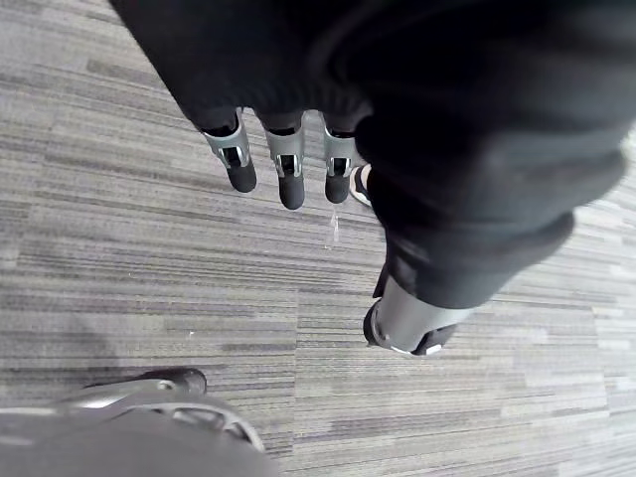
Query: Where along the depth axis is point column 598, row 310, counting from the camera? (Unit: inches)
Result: I'd estimate 33.3 inches.
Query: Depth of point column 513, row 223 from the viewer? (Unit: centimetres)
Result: Depth: 6.2 centimetres.
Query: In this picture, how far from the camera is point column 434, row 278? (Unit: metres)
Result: Estimated at 0.080 metres.
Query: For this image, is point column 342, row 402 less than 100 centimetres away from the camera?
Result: yes
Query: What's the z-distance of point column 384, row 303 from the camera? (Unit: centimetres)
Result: About 11.6 centimetres.
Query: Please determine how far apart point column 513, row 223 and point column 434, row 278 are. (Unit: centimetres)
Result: Close to 2.4 centimetres.
